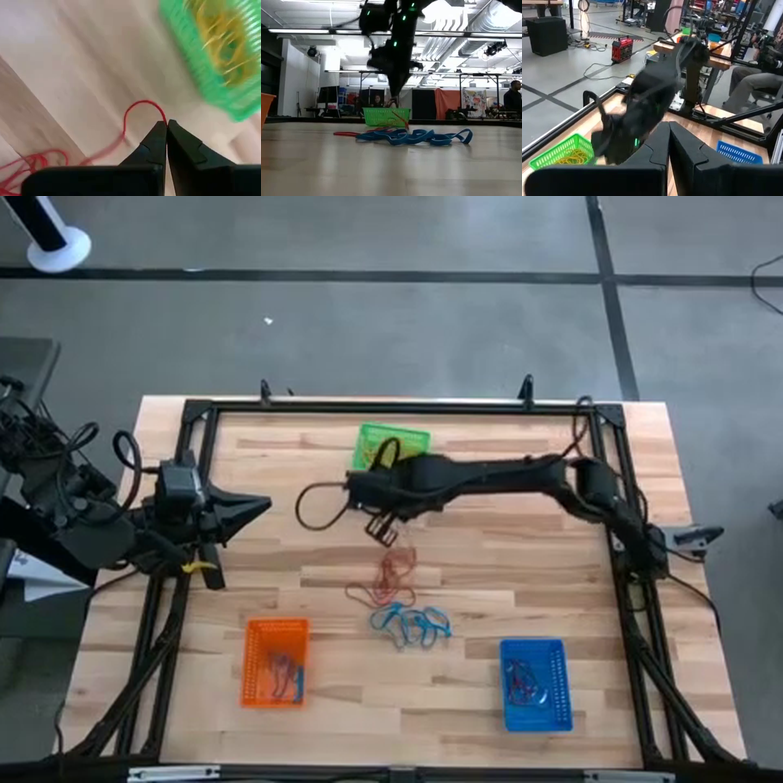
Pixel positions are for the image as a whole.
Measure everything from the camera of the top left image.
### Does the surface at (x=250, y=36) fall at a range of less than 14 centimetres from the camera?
no

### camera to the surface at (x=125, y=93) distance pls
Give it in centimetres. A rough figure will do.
The camera is 19 centimetres from the surface at (x=125, y=93).

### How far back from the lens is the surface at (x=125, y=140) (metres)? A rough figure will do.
That's 0.19 metres.

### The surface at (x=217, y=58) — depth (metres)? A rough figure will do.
0.19 metres or so.

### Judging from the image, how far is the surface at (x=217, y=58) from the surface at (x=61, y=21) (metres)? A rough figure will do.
I'd say 0.17 metres.

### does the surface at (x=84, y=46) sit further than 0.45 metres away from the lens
no

